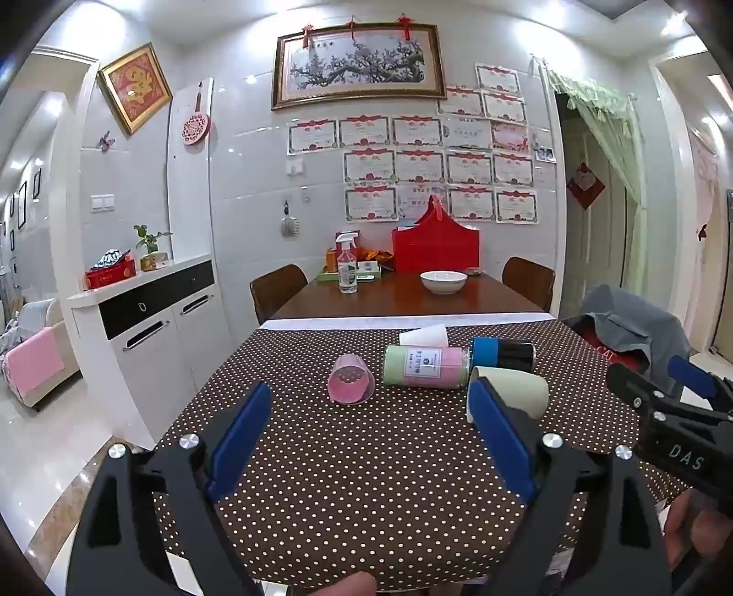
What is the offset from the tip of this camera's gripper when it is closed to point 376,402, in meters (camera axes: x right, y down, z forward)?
(0.013, 0.111, 0.286)

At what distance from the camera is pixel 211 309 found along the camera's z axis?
1.512 metres

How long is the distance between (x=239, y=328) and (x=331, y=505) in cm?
164.4

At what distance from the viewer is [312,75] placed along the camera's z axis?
117.1cm

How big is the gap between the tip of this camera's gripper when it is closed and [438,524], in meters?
0.205

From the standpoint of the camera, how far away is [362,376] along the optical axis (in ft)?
1.349

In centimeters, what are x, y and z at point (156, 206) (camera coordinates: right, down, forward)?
(-133.3, -62.9, 132.1)

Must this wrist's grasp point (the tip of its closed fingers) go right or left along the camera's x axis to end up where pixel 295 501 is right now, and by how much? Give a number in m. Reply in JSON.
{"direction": "left", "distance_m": 0.078}

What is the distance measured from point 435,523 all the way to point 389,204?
141.6cm

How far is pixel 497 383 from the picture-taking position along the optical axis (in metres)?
0.319

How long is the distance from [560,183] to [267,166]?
67.90 inches

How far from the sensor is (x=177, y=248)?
150.5cm

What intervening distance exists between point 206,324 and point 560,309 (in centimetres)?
292.5

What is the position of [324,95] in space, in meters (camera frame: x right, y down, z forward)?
(-0.242, -1.159, 1.217)

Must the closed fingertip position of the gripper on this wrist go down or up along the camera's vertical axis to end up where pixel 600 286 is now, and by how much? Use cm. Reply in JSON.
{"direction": "up", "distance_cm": 10.4}

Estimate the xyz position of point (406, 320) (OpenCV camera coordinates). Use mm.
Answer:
(98, 34, 732)

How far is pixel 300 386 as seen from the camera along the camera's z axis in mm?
460

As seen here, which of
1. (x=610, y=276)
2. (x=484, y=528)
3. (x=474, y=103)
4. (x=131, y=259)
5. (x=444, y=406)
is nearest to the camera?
(x=484, y=528)

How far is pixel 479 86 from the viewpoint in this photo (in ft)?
3.767

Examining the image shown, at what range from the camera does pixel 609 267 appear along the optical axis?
166.1 cm

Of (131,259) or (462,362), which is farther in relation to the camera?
(131,259)

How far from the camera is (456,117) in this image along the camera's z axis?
1231mm

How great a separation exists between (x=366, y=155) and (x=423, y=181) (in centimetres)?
33.3

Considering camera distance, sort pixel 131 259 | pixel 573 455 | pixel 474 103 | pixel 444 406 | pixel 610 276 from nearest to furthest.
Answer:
pixel 573 455 < pixel 444 406 < pixel 131 259 < pixel 474 103 < pixel 610 276

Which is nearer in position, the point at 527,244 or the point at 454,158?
the point at 454,158

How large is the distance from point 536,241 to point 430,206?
693mm
